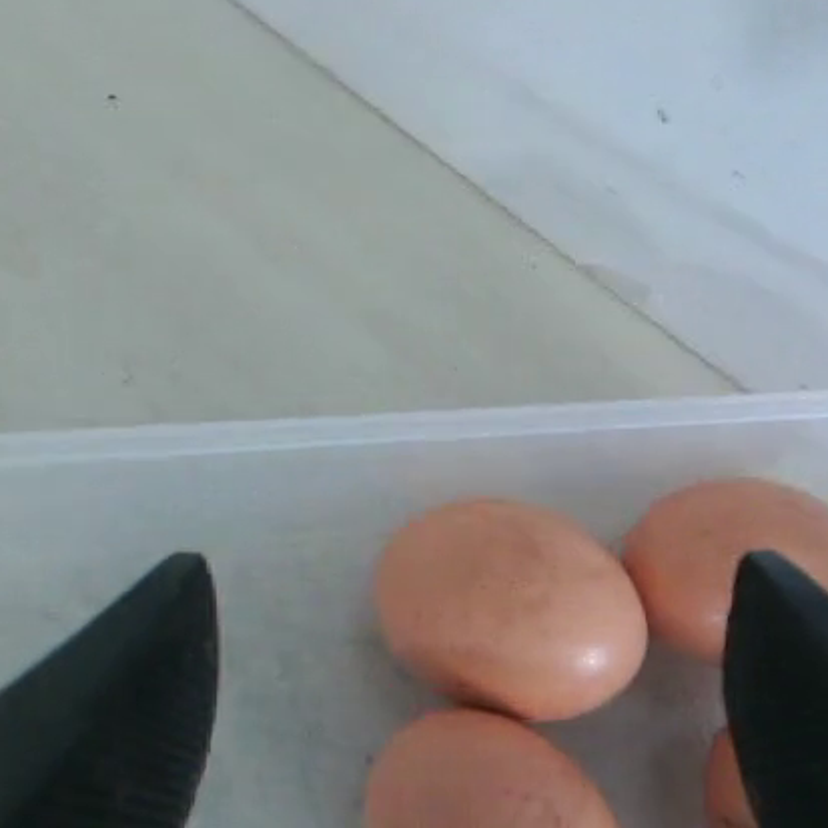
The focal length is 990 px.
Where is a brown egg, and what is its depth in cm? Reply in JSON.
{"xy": [504, 604], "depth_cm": 19.1}
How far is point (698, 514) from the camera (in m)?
0.217
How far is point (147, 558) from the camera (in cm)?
22.6
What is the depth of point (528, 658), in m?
0.187
